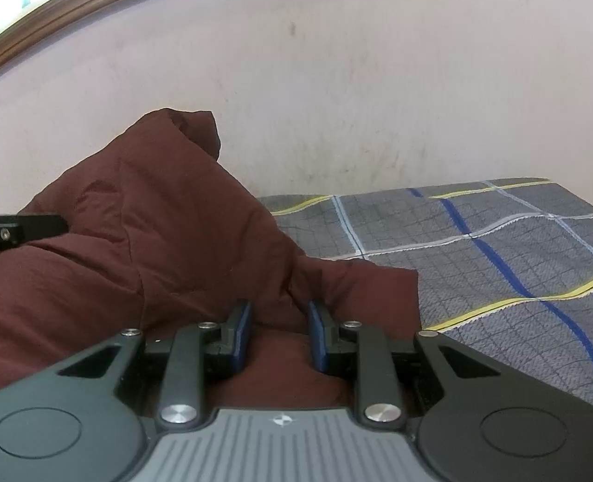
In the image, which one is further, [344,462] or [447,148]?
[447,148]

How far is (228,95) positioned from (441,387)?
471mm

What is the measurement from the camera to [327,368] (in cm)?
9.0

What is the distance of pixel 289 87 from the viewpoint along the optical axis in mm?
447

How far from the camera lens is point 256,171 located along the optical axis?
49.3cm

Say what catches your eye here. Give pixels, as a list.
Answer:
- grey checked sheet [518, 273]
- garment [155, 225]

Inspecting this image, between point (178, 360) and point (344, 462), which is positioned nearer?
point (344, 462)

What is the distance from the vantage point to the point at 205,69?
439mm

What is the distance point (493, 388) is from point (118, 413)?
0.243ft

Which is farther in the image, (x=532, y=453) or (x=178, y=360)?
(x=178, y=360)

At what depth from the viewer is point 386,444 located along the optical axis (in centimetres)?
4.9

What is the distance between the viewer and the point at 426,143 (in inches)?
18.49

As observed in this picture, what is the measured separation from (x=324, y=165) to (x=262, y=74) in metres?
0.157

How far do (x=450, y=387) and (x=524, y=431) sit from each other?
20 millimetres

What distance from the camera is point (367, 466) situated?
0.147ft

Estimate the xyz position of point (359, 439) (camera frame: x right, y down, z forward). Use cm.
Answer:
(1.1, 3.3, 5.1)

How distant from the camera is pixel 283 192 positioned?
50.4 cm

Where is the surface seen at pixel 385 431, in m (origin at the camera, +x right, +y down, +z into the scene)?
(0.016, 0.034, 0.053)
